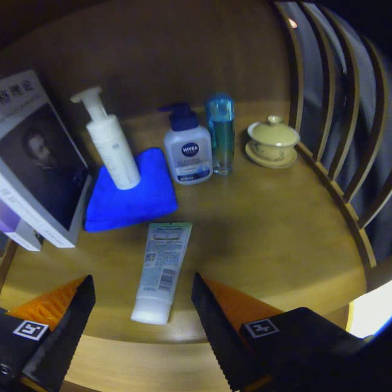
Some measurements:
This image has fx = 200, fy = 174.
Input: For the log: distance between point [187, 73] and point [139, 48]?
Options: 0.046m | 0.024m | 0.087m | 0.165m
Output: 0.087m
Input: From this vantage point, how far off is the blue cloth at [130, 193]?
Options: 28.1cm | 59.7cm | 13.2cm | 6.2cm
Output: 28.1cm
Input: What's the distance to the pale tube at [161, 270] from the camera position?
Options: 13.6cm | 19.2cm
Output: 19.2cm
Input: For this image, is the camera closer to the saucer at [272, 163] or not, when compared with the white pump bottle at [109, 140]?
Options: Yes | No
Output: No
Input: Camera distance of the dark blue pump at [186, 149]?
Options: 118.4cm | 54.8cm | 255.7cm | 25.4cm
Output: 25.4cm
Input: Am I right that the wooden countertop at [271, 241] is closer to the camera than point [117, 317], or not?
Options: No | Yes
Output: No
